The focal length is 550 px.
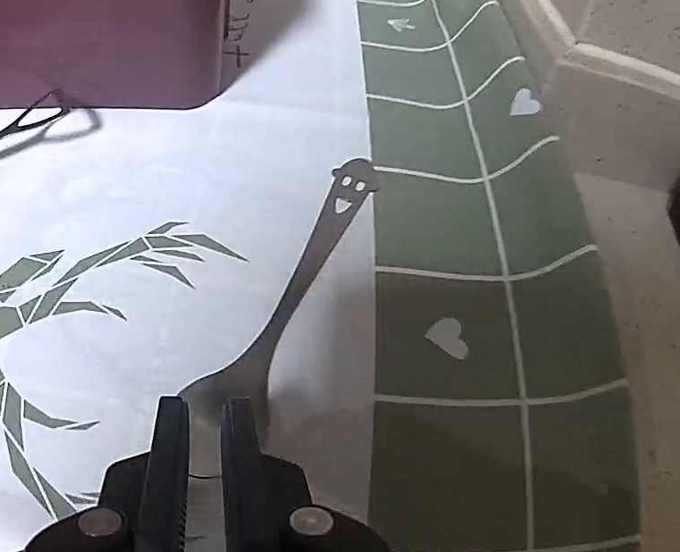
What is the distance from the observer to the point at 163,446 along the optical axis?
95 mm

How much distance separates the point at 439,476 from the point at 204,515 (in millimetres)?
67

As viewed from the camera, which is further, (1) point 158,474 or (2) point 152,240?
(2) point 152,240

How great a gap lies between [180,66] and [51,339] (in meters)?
0.119

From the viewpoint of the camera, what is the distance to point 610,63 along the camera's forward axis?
20.4cm

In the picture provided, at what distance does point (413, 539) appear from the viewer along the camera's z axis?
0.139 metres

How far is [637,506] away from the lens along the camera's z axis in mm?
136

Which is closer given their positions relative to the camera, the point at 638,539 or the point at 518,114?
the point at 638,539

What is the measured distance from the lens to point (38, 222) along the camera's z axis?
177mm

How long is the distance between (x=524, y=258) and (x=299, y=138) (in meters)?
0.101

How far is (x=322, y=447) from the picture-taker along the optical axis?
15.1cm

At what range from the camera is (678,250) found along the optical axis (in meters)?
0.230

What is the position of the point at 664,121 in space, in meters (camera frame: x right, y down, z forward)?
(0.156, -0.069, 0.218)

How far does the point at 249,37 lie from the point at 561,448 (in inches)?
9.11

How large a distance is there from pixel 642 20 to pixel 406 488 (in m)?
0.204

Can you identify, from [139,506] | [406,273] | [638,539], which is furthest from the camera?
[406,273]

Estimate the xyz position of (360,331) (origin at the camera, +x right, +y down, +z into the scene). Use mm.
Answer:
(7, 18, 175)

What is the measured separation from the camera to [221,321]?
16.8 centimetres

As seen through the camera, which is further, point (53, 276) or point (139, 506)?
point (53, 276)

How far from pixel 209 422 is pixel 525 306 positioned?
0.112 meters

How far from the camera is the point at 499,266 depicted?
7.72 inches

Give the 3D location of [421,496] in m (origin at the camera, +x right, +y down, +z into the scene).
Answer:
(0.025, 0.061, 0.147)

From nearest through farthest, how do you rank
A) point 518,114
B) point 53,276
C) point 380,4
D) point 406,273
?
point 53,276 → point 406,273 → point 518,114 → point 380,4
